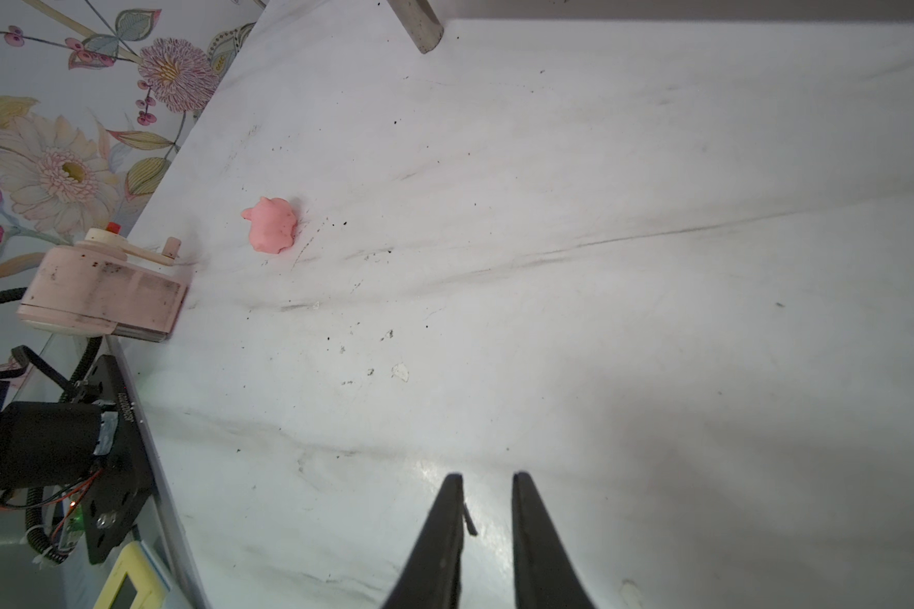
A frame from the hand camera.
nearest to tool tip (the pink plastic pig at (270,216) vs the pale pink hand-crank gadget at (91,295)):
pink plastic pig
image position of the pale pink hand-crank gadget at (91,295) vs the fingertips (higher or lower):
higher
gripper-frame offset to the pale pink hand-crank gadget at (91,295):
left 32.0 cm, down 4.4 cm and forward 19.6 cm
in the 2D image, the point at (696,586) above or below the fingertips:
below
